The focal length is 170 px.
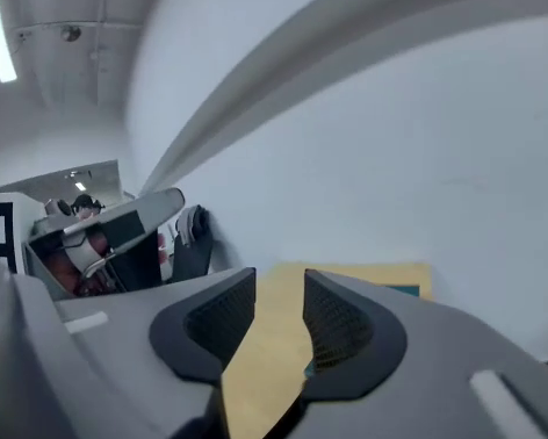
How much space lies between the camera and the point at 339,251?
637 mm

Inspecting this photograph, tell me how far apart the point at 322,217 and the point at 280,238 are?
0.822 ft

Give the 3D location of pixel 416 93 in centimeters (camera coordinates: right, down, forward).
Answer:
(37.5, -31.6, 30.2)

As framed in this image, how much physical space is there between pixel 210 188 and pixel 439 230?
1142mm

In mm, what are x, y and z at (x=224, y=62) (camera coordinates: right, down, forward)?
(-181, -534, 450)

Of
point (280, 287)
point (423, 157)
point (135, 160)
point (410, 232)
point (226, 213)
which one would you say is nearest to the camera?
point (423, 157)

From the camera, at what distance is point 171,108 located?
0.806 metres

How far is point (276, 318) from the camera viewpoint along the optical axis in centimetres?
50.3

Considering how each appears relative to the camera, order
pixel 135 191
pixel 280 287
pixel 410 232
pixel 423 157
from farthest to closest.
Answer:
pixel 135 191
pixel 280 287
pixel 410 232
pixel 423 157

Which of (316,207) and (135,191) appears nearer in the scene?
(316,207)

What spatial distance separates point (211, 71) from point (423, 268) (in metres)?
0.991

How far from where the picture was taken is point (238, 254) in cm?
110.6

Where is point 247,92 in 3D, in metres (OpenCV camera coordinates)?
(-0.120, -0.539, 0.628)

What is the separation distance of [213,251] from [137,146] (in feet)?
4.939

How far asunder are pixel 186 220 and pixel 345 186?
1021mm

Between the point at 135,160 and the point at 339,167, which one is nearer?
the point at 339,167

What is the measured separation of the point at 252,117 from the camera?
2.228 ft

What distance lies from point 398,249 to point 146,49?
2241 millimetres

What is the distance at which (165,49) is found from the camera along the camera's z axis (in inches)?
27.41

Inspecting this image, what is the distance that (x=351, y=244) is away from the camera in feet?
1.957

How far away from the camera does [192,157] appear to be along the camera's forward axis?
1130 mm

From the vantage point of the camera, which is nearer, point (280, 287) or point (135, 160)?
point (280, 287)

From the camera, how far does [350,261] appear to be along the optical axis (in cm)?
62.3
